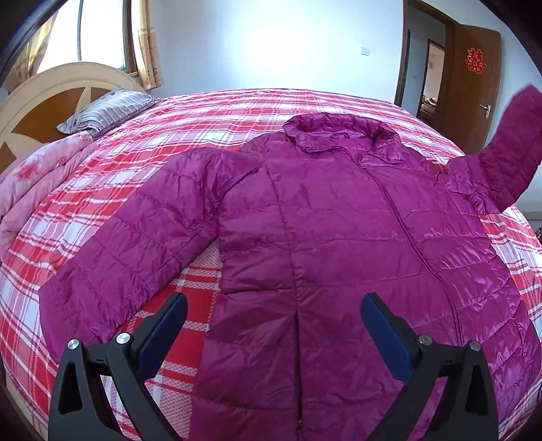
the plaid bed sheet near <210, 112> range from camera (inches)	23.9
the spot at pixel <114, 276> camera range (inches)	6.4
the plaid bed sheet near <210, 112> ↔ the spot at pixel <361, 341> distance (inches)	29.3
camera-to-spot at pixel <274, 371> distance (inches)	4.6
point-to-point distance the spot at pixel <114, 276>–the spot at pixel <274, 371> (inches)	6.9
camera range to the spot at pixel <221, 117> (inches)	21.3
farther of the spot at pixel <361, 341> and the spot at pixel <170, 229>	spot at pixel <170, 229>
